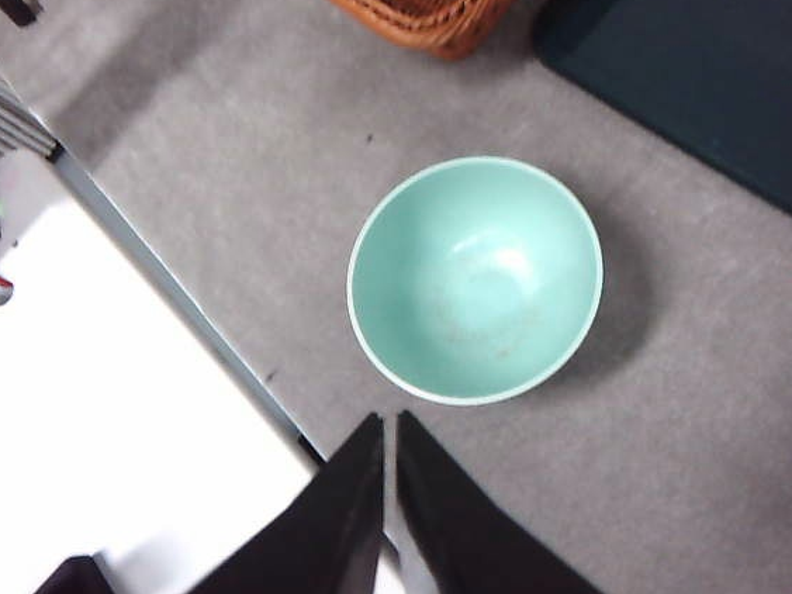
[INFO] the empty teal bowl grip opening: 11.9 centimetres
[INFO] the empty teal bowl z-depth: 35.2 centimetres
